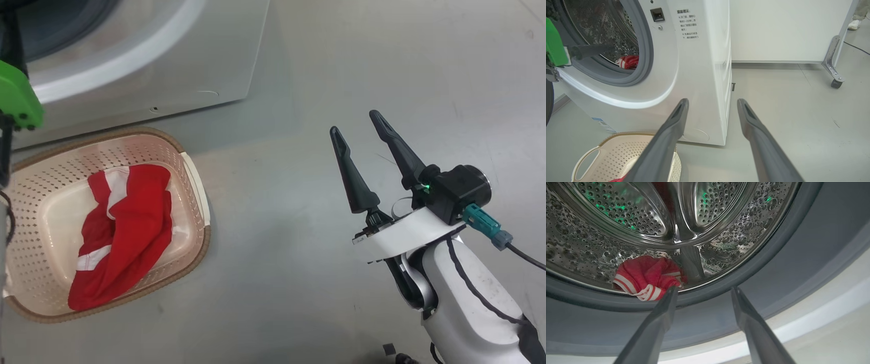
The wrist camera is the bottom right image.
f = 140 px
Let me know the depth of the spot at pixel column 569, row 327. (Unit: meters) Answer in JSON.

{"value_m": 0.143}

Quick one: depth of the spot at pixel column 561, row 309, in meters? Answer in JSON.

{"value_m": 0.150}

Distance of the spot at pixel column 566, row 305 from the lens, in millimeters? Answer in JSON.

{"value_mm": 157}

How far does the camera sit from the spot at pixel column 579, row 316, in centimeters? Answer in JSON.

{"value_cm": 15.8}

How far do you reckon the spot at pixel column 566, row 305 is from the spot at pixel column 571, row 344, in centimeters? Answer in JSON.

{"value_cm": 5.4}

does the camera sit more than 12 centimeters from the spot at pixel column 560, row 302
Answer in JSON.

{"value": true}

